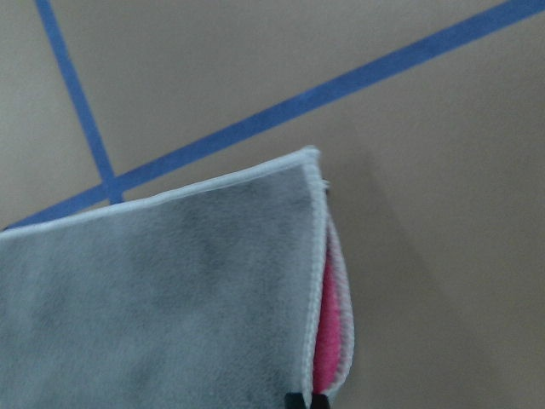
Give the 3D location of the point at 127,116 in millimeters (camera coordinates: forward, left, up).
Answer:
(223, 82, 50)

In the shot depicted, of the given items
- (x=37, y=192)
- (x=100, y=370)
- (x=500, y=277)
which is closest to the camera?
(x=500, y=277)

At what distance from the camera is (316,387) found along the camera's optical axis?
0.173 meters

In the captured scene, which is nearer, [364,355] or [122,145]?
[364,355]

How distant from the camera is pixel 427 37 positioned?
6.96 inches

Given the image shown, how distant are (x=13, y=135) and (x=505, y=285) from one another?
11.30 inches

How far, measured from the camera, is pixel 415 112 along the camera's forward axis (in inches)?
7.10

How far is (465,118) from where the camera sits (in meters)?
0.175

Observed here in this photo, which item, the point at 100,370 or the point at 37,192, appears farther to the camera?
the point at 37,192

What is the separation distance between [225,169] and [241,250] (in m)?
0.045

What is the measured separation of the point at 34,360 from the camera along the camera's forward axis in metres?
0.240

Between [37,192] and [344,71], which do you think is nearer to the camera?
[344,71]

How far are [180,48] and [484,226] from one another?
17.5cm

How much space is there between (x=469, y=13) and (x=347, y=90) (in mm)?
60

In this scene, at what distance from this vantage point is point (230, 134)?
0.676ft

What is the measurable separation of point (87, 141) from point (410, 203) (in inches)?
7.22

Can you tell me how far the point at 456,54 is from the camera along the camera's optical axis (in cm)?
17.4

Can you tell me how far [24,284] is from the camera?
0.795 feet

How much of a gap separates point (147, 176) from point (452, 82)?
0.531 ft

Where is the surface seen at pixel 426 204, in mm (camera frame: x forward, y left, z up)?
(181, -71, 0)

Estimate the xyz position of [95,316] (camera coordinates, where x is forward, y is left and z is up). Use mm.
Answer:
(222, 99, -63)

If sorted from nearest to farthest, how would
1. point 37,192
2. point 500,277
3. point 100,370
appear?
point 500,277 → point 100,370 → point 37,192

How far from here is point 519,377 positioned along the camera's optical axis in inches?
6.81
